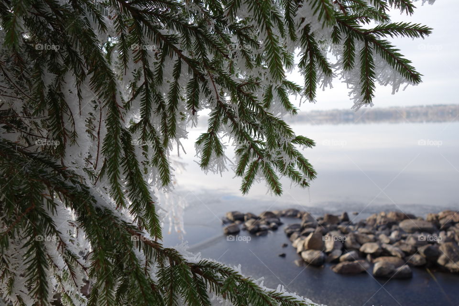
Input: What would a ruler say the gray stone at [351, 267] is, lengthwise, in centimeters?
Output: 55.0 cm
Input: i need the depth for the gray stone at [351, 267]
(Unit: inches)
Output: 188.3 in
